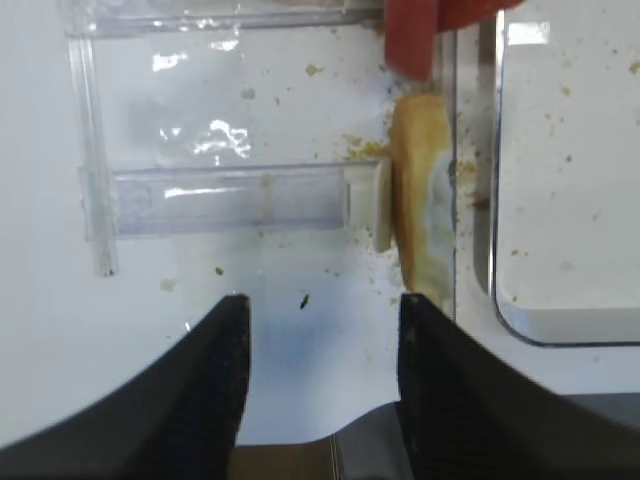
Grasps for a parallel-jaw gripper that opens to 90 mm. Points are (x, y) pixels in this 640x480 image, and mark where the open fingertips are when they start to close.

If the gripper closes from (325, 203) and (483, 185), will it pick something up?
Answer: Yes

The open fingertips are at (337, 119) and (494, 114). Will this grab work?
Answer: Yes

